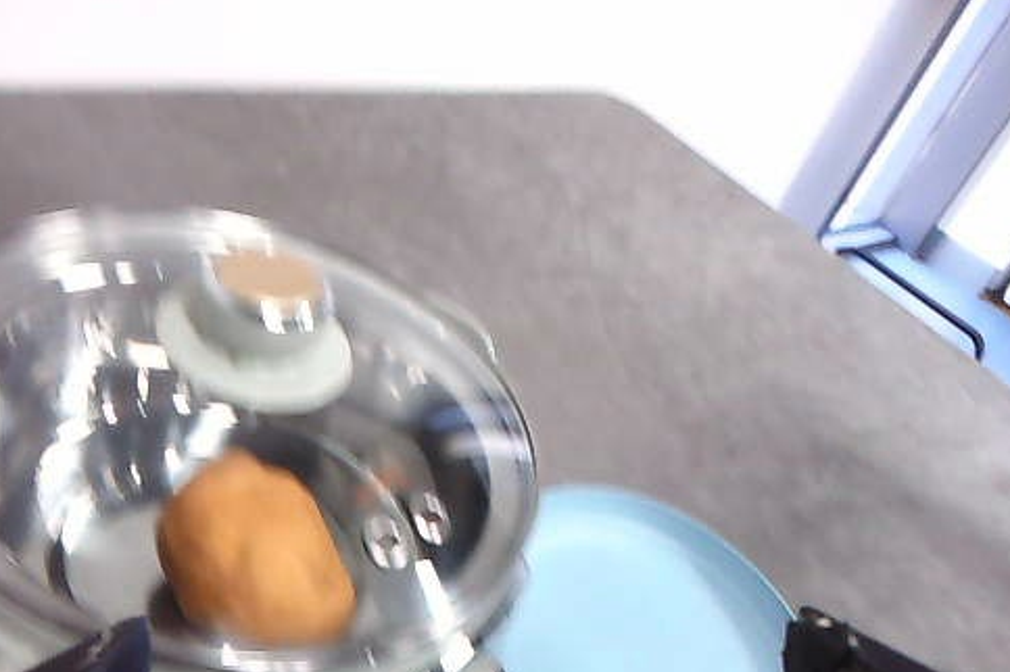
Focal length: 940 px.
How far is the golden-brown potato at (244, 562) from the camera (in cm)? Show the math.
Physical span: about 6.6 cm
Opposite edges: (175, 598), (326, 522)
Span in pixels = sqrt((326 - 175)^2 + (598 - 522)^2) = 169 px
Distance from the camera = focal length * physical span / span in pixels = 940 * 6.6 / 169 = 36.7 cm
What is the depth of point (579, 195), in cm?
94.2
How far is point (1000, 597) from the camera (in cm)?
67.5
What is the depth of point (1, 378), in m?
0.359
